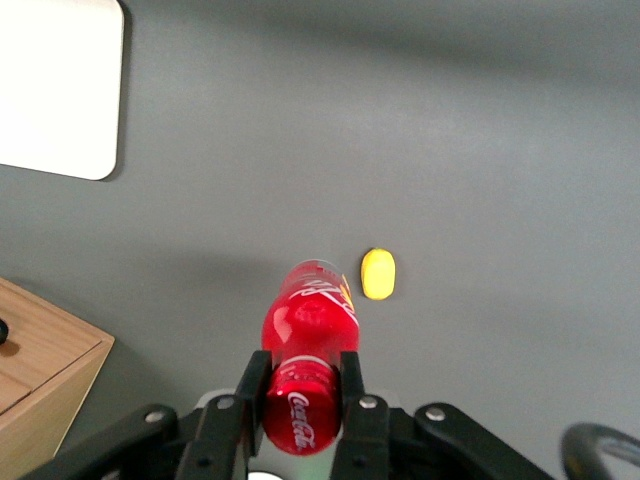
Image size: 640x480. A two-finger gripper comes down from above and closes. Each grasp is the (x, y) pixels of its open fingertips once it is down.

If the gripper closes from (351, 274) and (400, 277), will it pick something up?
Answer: Yes

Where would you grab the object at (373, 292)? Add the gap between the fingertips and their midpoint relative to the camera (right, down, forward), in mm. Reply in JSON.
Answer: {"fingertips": [[354, 271], [398, 270]], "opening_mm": 69, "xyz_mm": [81, 48, 603]}

